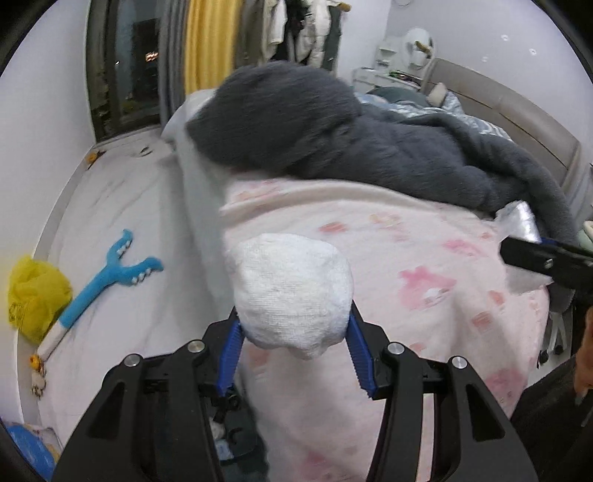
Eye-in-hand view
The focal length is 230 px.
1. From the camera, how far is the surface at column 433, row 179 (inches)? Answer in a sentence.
The picture puts the surface at column 433, row 179 at a depth of 11.7 inches.
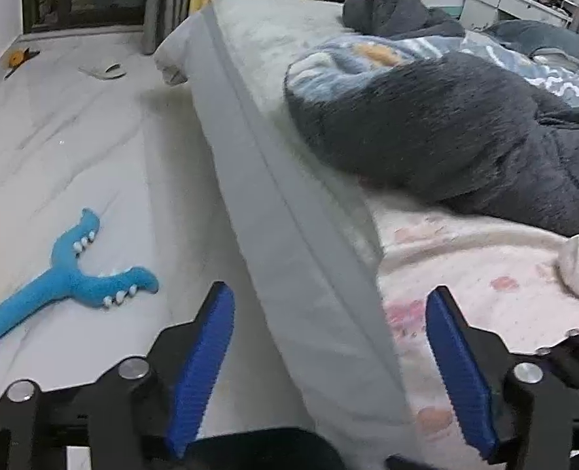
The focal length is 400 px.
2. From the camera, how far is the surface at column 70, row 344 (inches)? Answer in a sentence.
The picture puts the surface at column 70, row 344 at a depth of 26.5 inches.
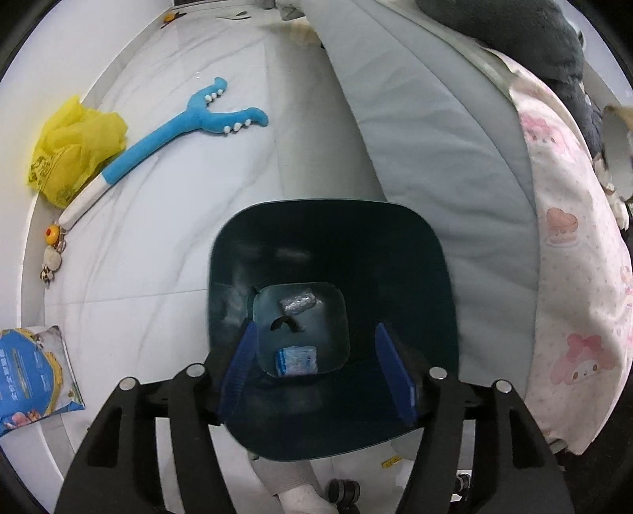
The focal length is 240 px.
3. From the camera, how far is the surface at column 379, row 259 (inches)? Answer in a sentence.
The picture puts the surface at column 379, row 259 at a depth of 13.0 inches.
